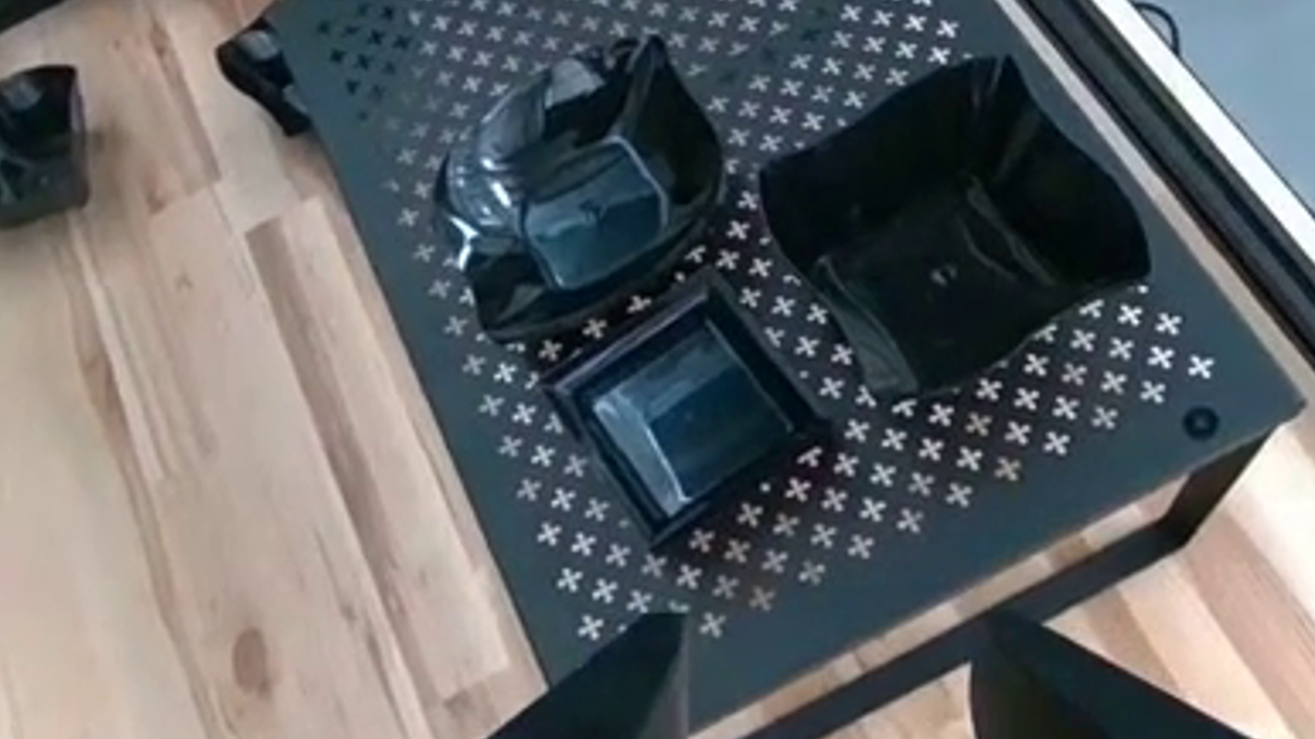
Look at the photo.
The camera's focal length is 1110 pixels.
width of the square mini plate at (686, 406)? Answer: 6.0 centimetres
